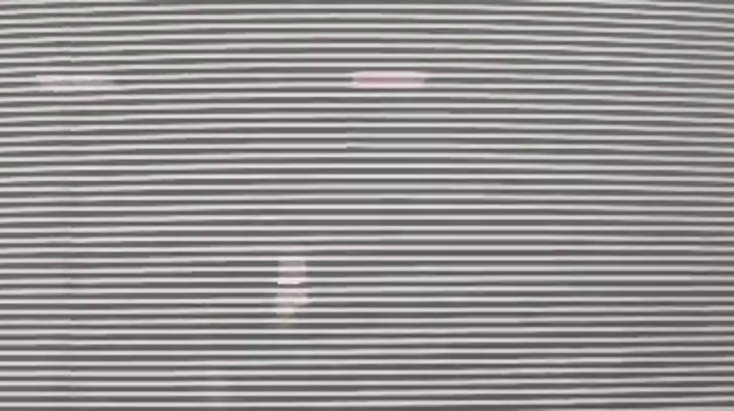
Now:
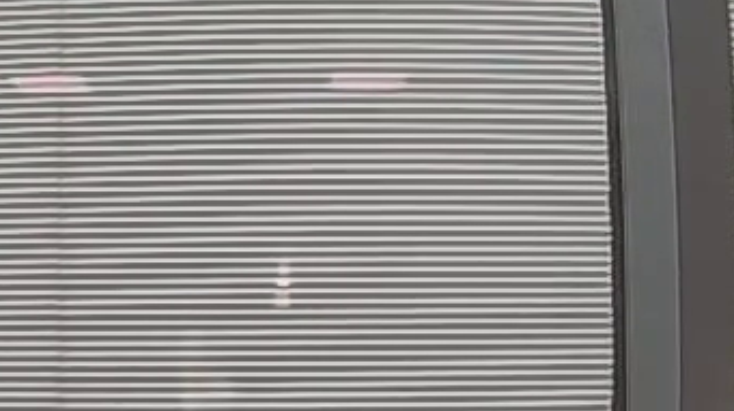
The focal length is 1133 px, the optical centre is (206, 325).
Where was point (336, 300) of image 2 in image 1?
[598, 295]
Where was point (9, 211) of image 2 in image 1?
[277, 207]
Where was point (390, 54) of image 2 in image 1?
[643, 59]
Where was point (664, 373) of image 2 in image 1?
out of view
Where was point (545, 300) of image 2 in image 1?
out of view
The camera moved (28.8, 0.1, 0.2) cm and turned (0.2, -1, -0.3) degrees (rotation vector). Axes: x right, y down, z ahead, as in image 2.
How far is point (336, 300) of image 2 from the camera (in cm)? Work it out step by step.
Same point in image 1: (598, 295)
Lens distortion: too large to triangulate
Depth by eye: about 110.6 cm
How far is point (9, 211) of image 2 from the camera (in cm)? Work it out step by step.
Same point in image 1: (277, 207)
Lens distortion: small
With the camera's turn undone = (277, 207) rotated by (-0.2, 1, 0.3) degrees = (297, 211)
Disparity in x = 297 - 9 = 288 px
Pixels from centre = 297 - 206 = 91 px
Depth = (focal length * move right - pixels from centre * move ahead) / disparity = (1133 * 28.8 - 91 * 0.2) / 288 = (32630.4 - 18.2) / 288 = 32612.2 / 288 = 113.2 cm
